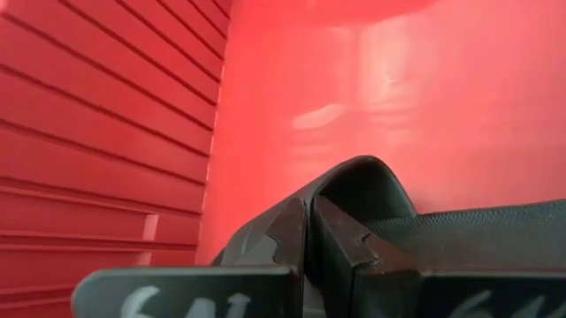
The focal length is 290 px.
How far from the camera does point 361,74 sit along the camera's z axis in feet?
0.886

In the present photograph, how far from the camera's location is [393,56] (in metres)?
0.258

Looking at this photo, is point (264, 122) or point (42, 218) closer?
point (42, 218)

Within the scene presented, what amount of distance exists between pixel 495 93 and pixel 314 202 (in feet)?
0.633

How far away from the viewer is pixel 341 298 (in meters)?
0.069

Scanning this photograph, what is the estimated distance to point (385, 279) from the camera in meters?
0.046

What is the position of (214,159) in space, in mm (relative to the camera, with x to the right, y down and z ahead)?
(-79, -2, 317)

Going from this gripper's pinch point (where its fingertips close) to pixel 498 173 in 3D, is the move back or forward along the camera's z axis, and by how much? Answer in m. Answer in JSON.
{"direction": "forward", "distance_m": 0.082}

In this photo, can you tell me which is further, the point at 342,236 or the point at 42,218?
the point at 42,218

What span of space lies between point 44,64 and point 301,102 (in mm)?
204

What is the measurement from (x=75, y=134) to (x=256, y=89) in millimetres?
185

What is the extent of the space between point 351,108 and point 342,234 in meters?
0.208

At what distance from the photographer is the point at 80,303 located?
0.036 meters

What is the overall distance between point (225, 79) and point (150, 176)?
0.544 ft

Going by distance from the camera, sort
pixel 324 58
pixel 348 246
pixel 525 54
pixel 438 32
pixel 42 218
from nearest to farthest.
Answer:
pixel 348 246
pixel 42 218
pixel 525 54
pixel 438 32
pixel 324 58

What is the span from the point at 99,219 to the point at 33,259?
0.040 meters

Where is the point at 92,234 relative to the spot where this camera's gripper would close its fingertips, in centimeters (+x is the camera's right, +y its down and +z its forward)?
(-13.8, 2.9, 7.8)

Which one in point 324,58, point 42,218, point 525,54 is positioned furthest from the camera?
point 324,58

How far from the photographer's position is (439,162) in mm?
212

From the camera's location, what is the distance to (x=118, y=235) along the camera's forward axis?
0.663 feet

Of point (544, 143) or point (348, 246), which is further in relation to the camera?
point (544, 143)

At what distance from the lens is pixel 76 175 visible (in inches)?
7.25

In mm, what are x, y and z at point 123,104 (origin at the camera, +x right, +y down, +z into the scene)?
(-126, -44, 222)

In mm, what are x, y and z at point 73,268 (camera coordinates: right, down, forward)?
(-132, 66, 176)

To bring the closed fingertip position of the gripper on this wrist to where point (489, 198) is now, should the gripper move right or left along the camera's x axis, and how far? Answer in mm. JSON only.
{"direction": "right", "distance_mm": 126}

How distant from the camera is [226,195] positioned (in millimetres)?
295

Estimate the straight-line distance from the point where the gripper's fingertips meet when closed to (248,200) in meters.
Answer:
0.181
